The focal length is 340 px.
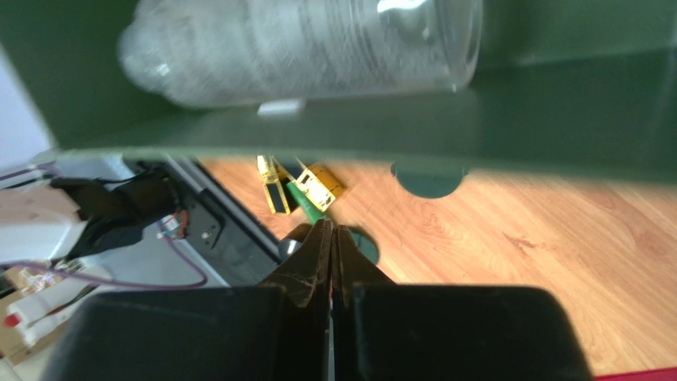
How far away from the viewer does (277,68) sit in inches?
3.37

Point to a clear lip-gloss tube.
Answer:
(302,48)

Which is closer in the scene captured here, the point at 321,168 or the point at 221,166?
the point at 321,168

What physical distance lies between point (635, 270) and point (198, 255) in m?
0.507

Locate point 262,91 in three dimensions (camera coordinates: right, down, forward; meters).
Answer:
(-0.020, -0.027, 0.095)

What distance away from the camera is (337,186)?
31.9 centimetres

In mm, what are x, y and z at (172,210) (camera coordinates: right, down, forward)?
(-221, 29, 467)

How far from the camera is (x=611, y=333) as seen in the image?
252 millimetres

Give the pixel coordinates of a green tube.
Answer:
(306, 202)

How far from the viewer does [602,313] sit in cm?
24.9

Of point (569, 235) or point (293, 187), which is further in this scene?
point (293, 187)

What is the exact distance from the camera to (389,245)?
327mm

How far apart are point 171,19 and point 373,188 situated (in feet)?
0.763

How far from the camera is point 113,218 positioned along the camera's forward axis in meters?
0.374

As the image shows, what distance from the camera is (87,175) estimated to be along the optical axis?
60.6 centimetres

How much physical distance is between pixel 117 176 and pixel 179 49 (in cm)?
53.9

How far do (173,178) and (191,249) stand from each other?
0.407ft

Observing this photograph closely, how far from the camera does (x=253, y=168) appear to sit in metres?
0.381

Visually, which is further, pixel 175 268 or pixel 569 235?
pixel 175 268
